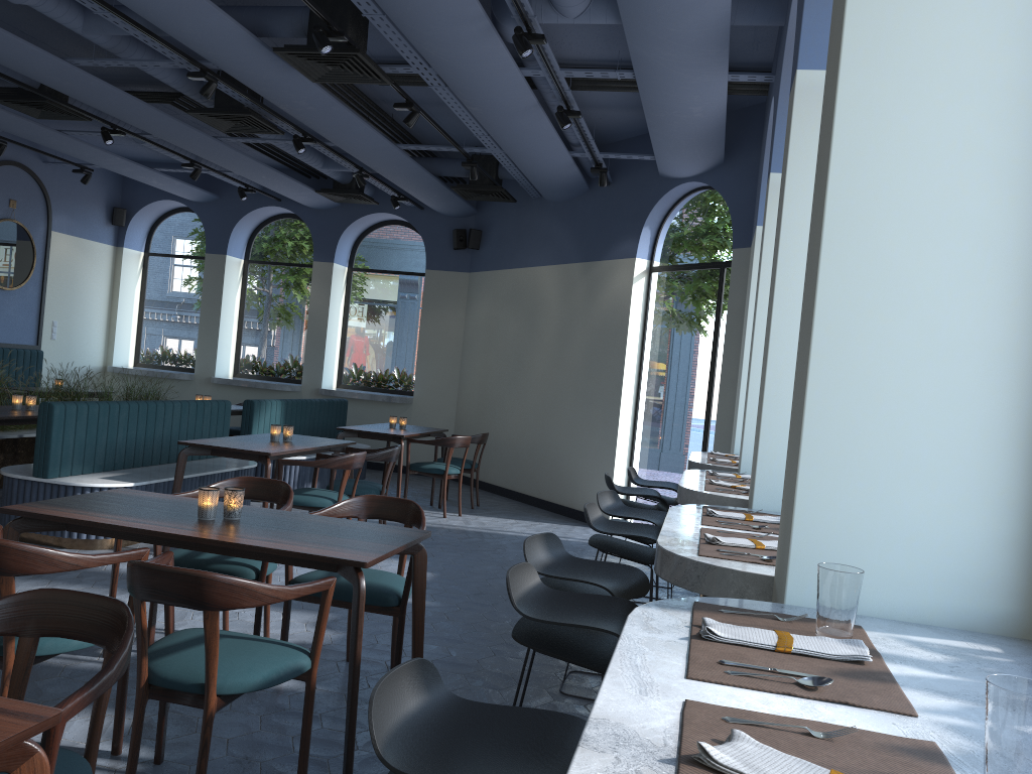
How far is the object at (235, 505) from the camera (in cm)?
349.1
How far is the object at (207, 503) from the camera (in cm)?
343.5
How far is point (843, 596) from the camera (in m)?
1.575
